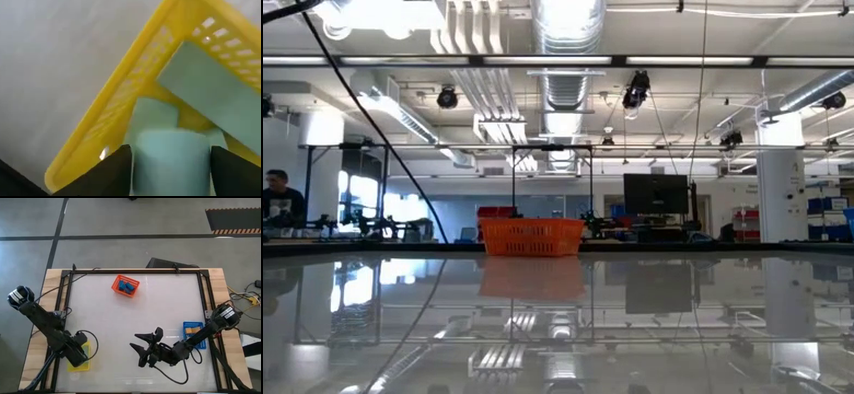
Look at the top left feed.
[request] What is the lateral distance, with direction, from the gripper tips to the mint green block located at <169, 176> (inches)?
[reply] Left: 0.1 inches
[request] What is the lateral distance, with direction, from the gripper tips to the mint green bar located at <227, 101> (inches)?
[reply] Right: 1.2 inches
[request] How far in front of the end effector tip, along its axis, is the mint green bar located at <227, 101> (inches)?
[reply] Approximately 0.8 inches
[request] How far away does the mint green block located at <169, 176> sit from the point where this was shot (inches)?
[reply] Approximately 3.7 inches
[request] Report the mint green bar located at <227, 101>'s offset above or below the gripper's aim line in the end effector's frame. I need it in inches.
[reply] Up: 0.8 inches
